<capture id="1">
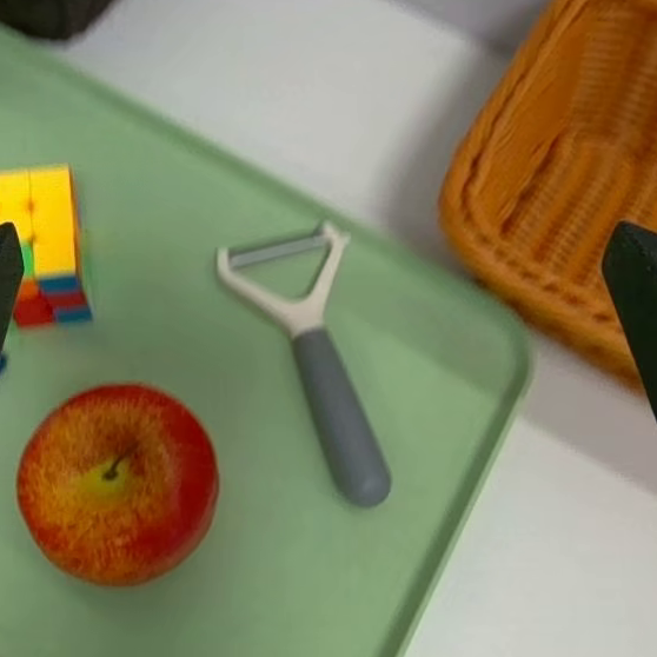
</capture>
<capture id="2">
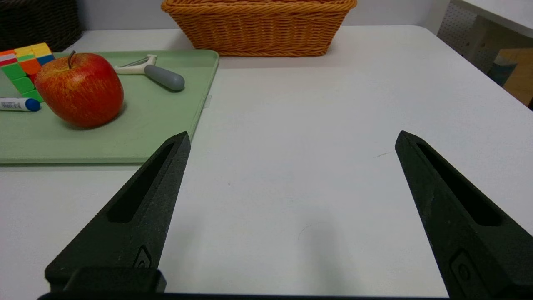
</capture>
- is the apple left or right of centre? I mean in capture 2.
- left
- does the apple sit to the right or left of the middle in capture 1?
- left
